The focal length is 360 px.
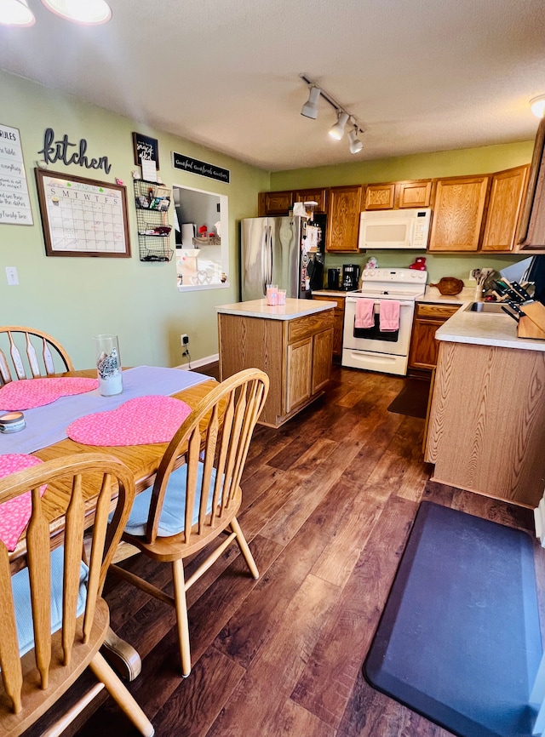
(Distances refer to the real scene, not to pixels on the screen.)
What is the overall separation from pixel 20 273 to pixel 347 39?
2.53 metres

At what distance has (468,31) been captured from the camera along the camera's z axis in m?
1.86

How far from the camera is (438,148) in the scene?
384cm

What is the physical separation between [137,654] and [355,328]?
356 cm

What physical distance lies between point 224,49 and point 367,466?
258 cm

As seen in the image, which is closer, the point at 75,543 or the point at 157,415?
the point at 75,543

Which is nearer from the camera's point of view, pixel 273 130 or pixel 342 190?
pixel 273 130

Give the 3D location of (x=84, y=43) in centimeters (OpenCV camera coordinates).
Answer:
(-104, -180, 202)

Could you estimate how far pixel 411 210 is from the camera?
3980 millimetres

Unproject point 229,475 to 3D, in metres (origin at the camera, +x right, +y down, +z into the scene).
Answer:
(-0.14, 0.35, 1.19)

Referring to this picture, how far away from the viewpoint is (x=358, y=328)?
411 cm

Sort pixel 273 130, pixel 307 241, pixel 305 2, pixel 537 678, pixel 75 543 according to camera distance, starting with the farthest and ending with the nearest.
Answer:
pixel 307 241
pixel 273 130
pixel 305 2
pixel 537 678
pixel 75 543

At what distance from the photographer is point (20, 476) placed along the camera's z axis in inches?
21.0

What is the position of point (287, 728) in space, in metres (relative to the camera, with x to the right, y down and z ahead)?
(0.04, 1.01, 1.02)

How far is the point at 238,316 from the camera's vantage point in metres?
2.84

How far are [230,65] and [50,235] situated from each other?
1.70 m

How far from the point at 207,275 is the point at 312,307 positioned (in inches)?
85.4

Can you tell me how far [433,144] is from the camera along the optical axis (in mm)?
3701

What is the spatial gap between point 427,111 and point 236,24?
178 centimetres

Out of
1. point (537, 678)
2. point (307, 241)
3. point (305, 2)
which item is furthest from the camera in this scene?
point (307, 241)

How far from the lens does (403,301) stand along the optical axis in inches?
151

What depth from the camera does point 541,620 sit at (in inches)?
52.9

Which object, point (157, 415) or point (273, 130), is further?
point (273, 130)
